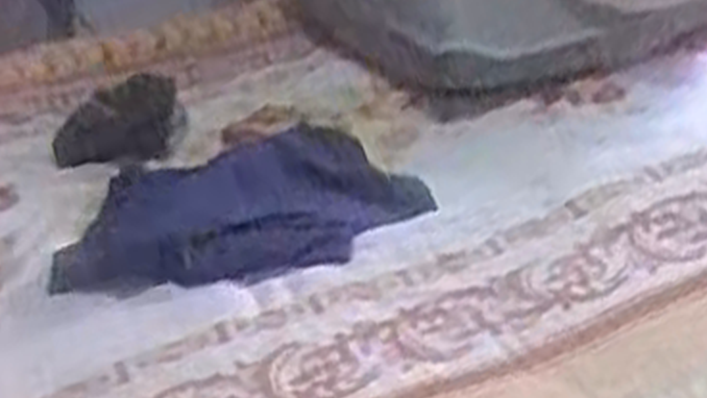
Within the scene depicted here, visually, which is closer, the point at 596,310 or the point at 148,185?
the point at 596,310

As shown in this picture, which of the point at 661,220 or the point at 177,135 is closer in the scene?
the point at 661,220

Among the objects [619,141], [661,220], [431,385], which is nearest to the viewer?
[431,385]

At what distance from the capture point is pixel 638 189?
1116mm

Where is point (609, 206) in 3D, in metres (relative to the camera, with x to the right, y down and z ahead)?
(0.207, 0.006, 1.101)

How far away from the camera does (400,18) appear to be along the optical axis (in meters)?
1.32

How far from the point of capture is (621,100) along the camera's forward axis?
4.246 ft

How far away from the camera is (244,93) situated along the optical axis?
1.47 m

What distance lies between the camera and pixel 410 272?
105.0 centimetres

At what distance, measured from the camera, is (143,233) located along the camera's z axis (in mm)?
1066

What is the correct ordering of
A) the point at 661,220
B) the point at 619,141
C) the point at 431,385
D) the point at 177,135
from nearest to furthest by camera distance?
the point at 431,385, the point at 661,220, the point at 619,141, the point at 177,135

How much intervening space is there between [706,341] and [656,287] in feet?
0.27

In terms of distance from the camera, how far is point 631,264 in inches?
40.20

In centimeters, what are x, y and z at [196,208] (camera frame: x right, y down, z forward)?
(-12.4, 0.8, 109.4)

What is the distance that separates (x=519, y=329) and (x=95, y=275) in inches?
12.46

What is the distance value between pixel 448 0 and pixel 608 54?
0.17 meters

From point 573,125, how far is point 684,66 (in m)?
0.15

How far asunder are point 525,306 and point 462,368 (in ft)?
0.30

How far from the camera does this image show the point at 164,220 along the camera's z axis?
1091mm

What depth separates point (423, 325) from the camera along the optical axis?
3.204 feet

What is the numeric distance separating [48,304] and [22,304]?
2.8 centimetres

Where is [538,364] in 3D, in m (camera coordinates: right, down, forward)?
(0.126, 0.113, 0.931)

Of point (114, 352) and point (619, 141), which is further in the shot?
point (619, 141)
